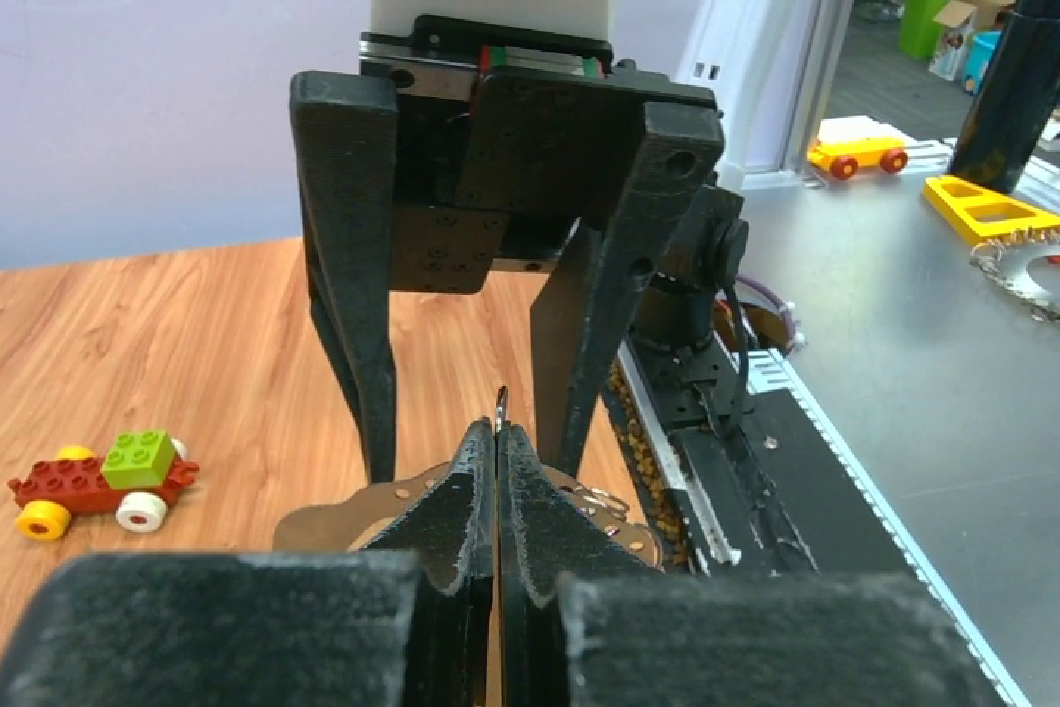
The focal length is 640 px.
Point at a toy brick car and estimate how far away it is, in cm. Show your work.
Position in the image: (127, 482)
Opposite edges: (13, 497), (193, 476)
Span in pixels = √((193 - 13)² + (497 - 476)²) = 181 px
True span ≈ 11.1 cm
Distance = focal length · true span / span in pixels = 640 · 11.1 / 181 = 39.2 cm
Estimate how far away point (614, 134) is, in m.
0.162
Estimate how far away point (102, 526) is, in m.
0.417
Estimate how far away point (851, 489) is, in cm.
40.4
